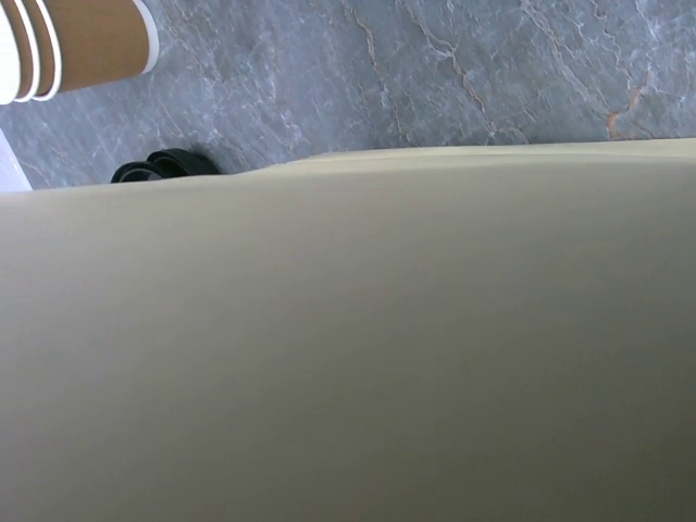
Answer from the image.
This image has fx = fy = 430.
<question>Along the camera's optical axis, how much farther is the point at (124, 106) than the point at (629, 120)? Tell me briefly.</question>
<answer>by 19 cm</answer>
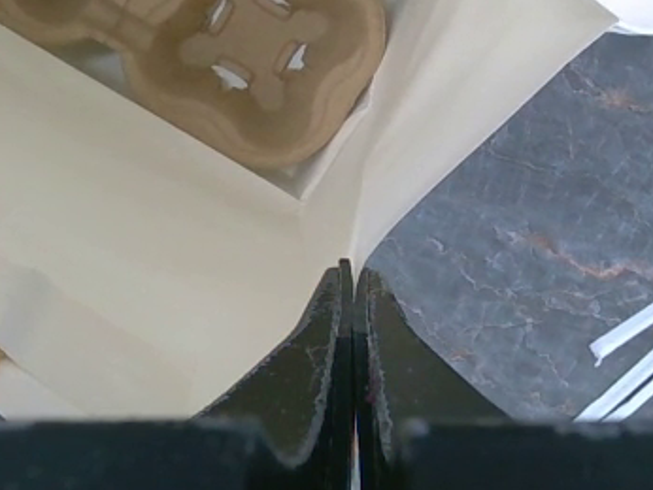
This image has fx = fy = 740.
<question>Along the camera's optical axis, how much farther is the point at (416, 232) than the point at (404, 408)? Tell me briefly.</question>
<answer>by 36 cm</answer>
